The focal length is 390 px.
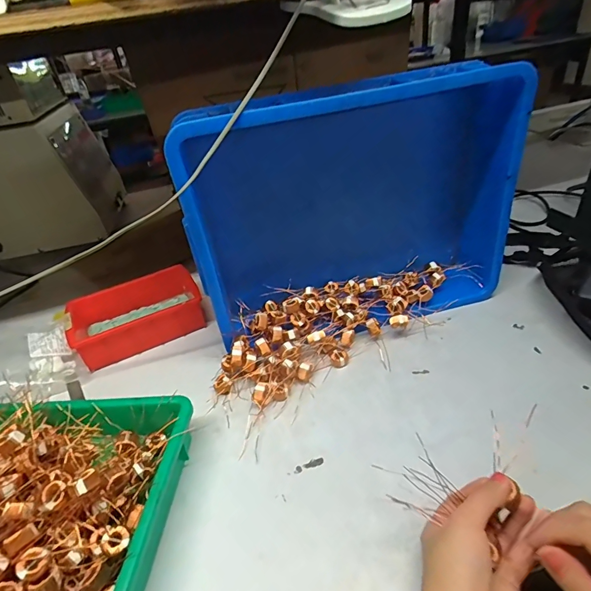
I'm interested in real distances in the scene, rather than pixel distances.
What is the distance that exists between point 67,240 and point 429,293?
31.22 inches

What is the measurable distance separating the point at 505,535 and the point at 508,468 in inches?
3.70

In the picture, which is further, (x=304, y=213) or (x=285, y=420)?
(x=304, y=213)

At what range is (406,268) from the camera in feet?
2.02

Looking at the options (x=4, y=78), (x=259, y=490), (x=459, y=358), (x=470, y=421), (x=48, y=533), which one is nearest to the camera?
(x=48, y=533)

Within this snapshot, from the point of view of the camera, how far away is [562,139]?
3.757 ft

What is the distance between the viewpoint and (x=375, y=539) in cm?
35.4

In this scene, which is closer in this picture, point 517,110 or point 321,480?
point 321,480

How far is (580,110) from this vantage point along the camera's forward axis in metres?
1.20

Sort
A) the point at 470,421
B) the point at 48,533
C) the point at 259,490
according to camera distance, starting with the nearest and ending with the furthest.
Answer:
the point at 48,533 → the point at 259,490 → the point at 470,421

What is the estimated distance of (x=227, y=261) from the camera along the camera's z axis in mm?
571

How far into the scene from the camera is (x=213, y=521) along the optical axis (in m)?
0.38

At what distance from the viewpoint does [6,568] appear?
314 millimetres

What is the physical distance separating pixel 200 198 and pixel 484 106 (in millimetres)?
377

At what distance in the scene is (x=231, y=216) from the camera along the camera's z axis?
0.55 m

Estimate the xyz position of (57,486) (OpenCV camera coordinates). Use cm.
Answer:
(-20.5, 16.5, 33.3)

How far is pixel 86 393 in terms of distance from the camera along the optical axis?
0.57 meters

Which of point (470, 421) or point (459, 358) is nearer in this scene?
point (470, 421)

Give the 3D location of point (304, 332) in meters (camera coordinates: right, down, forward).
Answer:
(0.013, 0.054, 0.568)

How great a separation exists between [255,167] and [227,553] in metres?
0.44

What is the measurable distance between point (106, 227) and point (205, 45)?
448 millimetres

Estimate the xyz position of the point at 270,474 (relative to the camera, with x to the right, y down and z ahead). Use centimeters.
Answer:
(-2.8, 19.4, 42.0)

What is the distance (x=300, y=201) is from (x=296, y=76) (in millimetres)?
454
